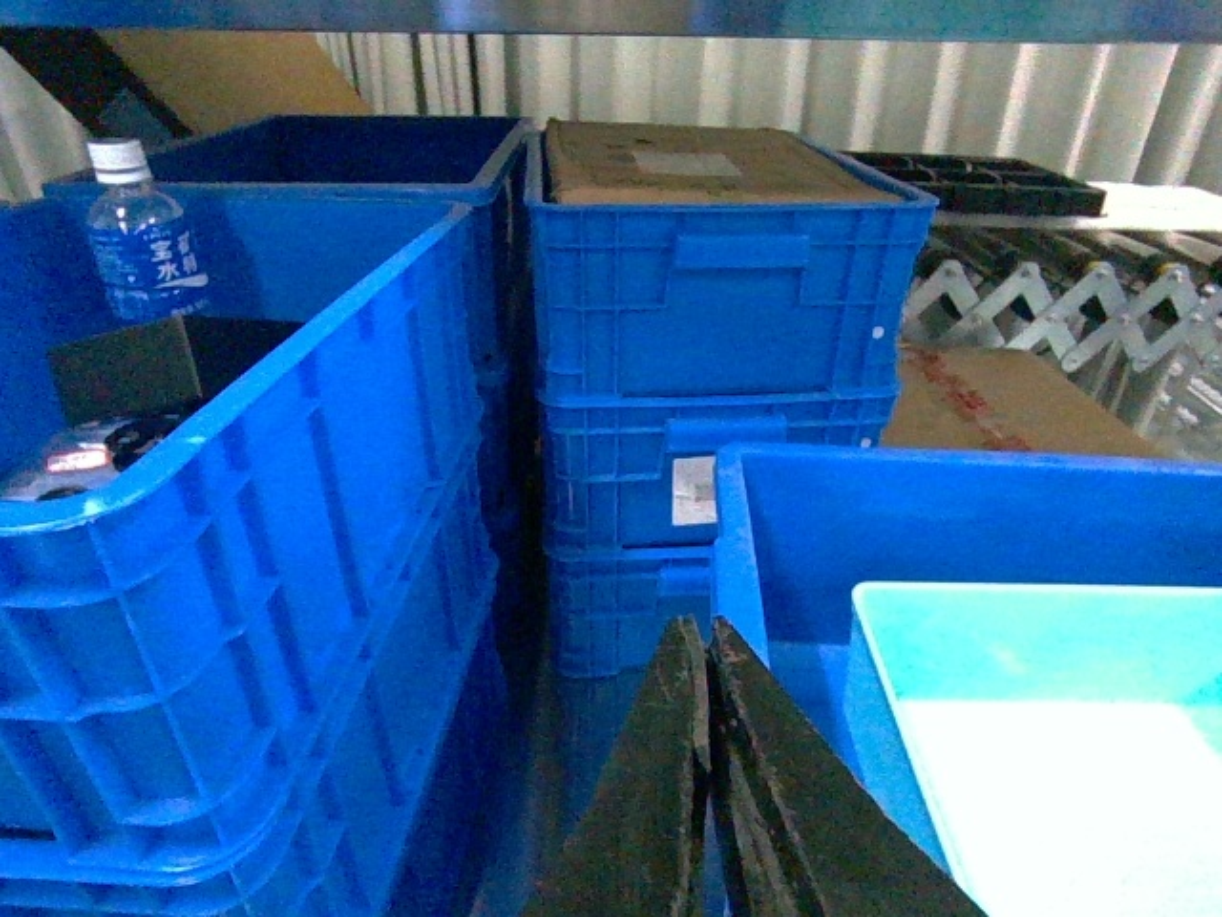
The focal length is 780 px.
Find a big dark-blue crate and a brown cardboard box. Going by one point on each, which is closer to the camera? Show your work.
Big dark-blue crate: pixel (659, 297), depth ≈ 60.3 cm
Brown cardboard box: pixel (600, 163), depth ≈ 70.7 cm
Comparison: 60.3 < 70.7
Closer: big dark-blue crate
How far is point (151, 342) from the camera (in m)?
0.420
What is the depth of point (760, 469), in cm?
53.0
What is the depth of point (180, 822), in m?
0.272
